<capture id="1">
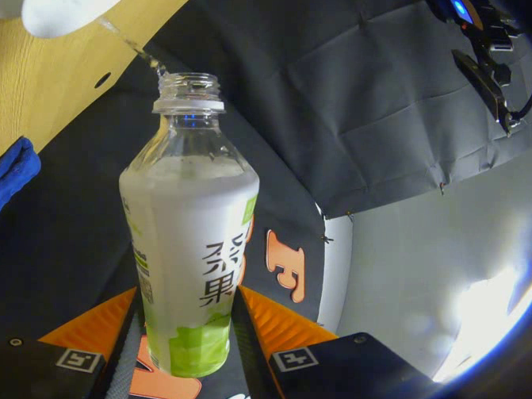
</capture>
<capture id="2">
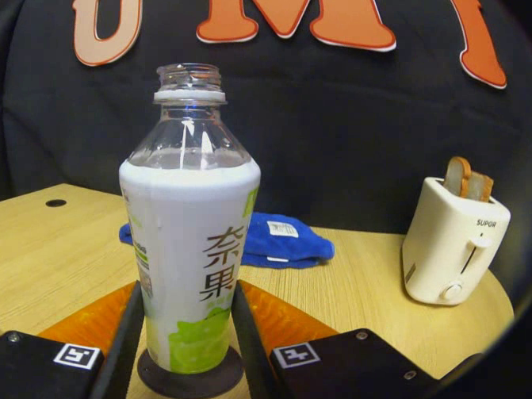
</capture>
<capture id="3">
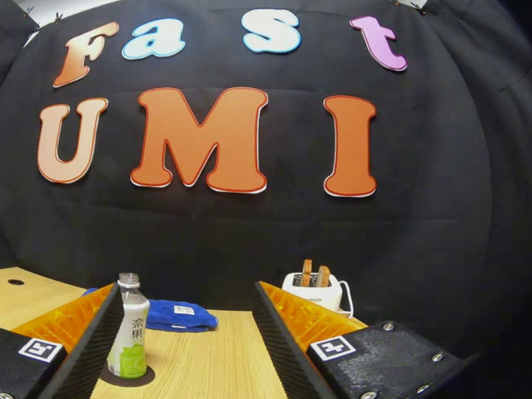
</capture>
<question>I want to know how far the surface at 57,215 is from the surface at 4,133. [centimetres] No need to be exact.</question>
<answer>51</answer>
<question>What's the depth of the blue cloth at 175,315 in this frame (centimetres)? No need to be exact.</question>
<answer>50</answer>
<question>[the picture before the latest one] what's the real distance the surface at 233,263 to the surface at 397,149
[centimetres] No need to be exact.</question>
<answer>38</answer>
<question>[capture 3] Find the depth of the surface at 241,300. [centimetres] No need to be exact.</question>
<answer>59</answer>
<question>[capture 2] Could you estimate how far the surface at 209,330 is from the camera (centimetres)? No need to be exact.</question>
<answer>12</answer>
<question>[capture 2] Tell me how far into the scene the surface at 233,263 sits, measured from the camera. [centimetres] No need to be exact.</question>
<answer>11</answer>
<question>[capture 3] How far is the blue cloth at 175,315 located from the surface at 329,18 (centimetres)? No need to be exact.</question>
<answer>105</answer>
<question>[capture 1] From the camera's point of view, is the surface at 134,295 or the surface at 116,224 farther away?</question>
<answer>surface at 116,224</answer>
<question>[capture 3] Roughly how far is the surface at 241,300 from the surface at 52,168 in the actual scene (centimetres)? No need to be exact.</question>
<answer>68</answer>
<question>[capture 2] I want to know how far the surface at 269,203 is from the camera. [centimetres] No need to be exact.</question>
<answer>46</answer>
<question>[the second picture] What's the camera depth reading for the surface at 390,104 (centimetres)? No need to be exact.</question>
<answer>35</answer>
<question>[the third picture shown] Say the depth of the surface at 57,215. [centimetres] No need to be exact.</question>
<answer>54</answer>
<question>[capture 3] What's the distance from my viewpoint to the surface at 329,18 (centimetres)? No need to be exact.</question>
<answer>62</answer>
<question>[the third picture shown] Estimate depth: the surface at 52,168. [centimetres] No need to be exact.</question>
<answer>54</answer>
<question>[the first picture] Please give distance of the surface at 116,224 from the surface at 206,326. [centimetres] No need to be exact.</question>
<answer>48</answer>
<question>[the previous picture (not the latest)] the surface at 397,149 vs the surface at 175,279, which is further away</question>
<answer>surface at 397,149</answer>
